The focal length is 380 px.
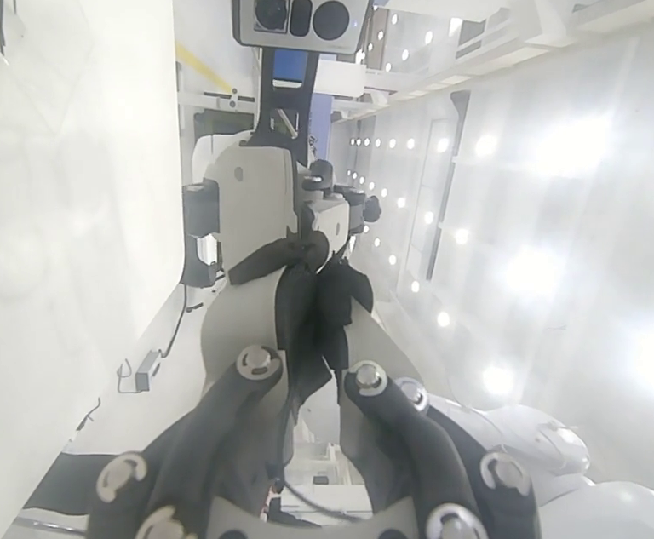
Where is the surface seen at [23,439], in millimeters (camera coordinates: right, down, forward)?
(-226, 127, 275)

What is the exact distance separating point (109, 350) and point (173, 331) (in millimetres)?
2698

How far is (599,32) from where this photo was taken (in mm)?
4459

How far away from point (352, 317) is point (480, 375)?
5810 millimetres

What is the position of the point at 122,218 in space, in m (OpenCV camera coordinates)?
(-0.230, -0.056, 0.424)

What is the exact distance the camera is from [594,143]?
14.240 feet

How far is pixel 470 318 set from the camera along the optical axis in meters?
5.59

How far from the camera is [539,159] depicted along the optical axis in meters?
4.91

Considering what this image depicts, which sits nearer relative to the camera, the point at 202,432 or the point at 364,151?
the point at 202,432

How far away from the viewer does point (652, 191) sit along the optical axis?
3771 millimetres

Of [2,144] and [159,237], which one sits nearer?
[2,144]

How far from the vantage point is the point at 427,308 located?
637.8 centimetres

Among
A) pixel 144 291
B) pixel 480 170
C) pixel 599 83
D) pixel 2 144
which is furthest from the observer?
pixel 480 170

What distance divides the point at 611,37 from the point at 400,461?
583.4cm

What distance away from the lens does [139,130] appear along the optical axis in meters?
0.46

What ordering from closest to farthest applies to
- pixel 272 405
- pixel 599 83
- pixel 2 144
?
1. pixel 272 405
2. pixel 2 144
3. pixel 599 83

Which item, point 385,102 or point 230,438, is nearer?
point 230,438

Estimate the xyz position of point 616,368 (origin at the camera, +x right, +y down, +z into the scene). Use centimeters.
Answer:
(294.3, 101.8, 387.3)

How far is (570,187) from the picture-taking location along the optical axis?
4516mm

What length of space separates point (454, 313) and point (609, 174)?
2.64 meters

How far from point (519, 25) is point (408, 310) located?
14.423 ft

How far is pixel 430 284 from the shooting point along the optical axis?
20.896ft

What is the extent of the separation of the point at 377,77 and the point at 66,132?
701.1 centimetres
